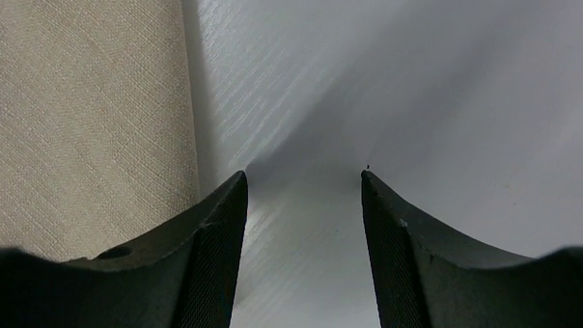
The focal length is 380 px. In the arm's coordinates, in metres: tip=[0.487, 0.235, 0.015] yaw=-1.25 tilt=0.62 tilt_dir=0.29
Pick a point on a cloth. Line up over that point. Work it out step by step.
Cloth: at (97, 142)
Going straight down, the gripper lands at: (302, 170)
Gap right in the image ≈ -0.080 m
Gap up in the image ≈ 0.013 m
Image right, in the arm's axes = (cos(yaw), sin(yaw)) = (cos(-1.25), sin(-1.25)) = (0.315, -0.949)
Image up, in the arm's axes = (-sin(yaw), cos(yaw)) = (0.949, 0.315)
Move = gap right * image right + gap up * image up = -0.080 * (0.315, -0.949) + 0.013 * (0.949, 0.315) = (-0.013, 0.080) m
Target = tip + move = (0.487, 0.235) + (-0.013, 0.080) = (0.474, 0.315) m
Distance to move = sqrt((-0.013)^2 + 0.080^2) = 0.081 m
Lined up before moving (within 0.02 m)? 0.081 >= 0.02, so no
